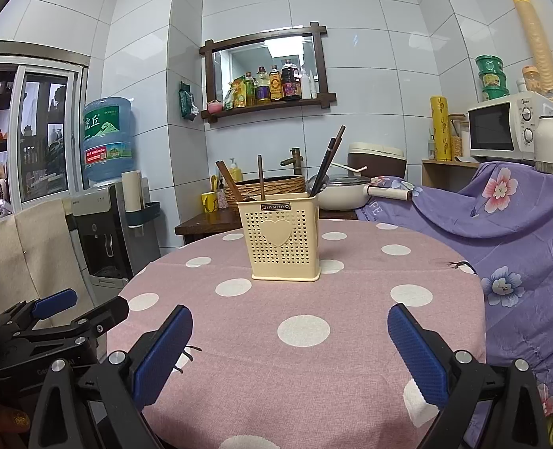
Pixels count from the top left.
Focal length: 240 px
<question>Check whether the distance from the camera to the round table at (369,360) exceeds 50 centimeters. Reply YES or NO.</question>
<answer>NO</answer>
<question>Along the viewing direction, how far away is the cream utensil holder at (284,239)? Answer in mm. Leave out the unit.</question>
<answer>429</answer>
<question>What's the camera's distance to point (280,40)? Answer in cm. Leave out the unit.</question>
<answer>117.4</answer>
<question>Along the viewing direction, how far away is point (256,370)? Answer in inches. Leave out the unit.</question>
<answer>9.4</answer>
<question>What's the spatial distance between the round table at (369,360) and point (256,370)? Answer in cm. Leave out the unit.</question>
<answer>12.8</answer>
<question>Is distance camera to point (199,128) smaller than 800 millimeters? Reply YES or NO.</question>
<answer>NO</answer>
